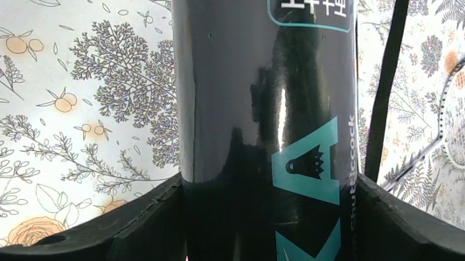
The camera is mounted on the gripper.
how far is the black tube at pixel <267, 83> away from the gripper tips around 6.2 cm
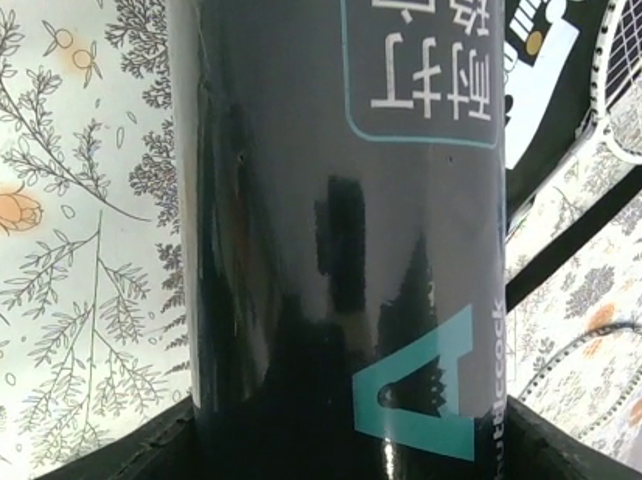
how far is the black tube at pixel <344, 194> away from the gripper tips around 6.7 cm
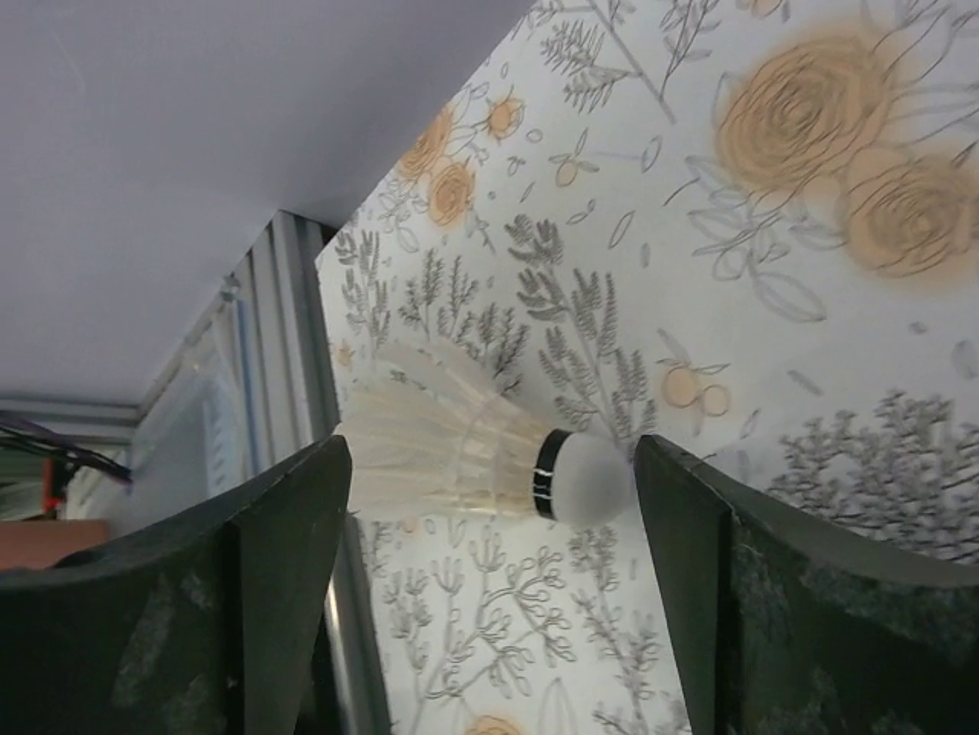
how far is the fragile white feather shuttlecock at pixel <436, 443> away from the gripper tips around 2.9 cm
